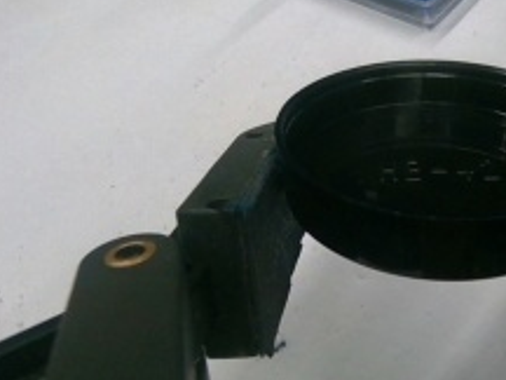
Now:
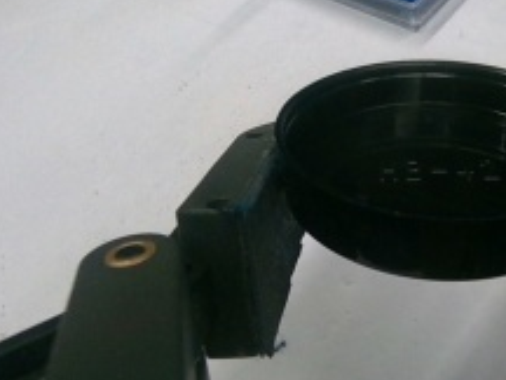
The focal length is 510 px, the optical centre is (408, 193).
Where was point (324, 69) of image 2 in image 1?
[334, 67]
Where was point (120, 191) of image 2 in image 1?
[136, 184]
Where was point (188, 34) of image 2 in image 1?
[204, 31]
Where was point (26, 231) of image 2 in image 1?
[44, 222]
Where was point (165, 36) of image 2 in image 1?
[181, 33]
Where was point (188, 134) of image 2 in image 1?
[204, 130]
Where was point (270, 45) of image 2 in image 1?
[285, 43]
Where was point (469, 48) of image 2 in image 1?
[483, 46]
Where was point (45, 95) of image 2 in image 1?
[63, 90]
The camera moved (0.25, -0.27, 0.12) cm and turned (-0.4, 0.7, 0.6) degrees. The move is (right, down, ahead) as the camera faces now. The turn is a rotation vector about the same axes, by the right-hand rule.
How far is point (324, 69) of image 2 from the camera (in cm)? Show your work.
In image 1: (334, 67)
Lens distortion: small
Without the rotation = (334, 67) rotated by (0.4, -0.7, -0.6) degrees = (326, 64)
Parallax in y = 64 − 69 = -5 px, too small to triangulate
Depth by eye ≈ 21.3 cm
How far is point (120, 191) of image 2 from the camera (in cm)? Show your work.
In image 1: (136, 184)
Lens distortion: small
Without the rotation = (136, 184) rotated by (0.4, -0.7, -0.6) degrees = (128, 183)
Parallax in x = 128 − 120 = 8 px, too small to triangulate
Depth by eye ≈ 19.4 cm
